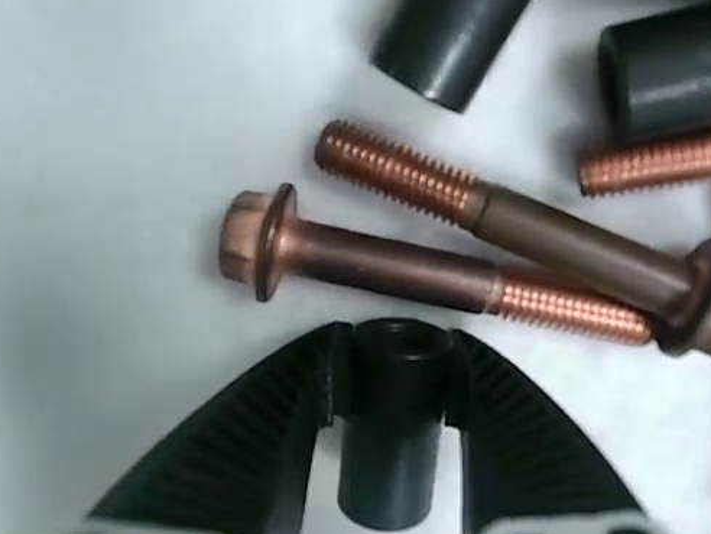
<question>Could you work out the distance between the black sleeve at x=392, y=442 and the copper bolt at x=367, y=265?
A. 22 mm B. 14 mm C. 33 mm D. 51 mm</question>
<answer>C</answer>
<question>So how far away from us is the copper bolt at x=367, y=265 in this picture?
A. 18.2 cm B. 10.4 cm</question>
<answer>B</answer>
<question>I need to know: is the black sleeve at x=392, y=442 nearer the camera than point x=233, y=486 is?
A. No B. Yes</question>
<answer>A</answer>
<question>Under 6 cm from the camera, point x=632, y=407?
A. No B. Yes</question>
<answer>A</answer>
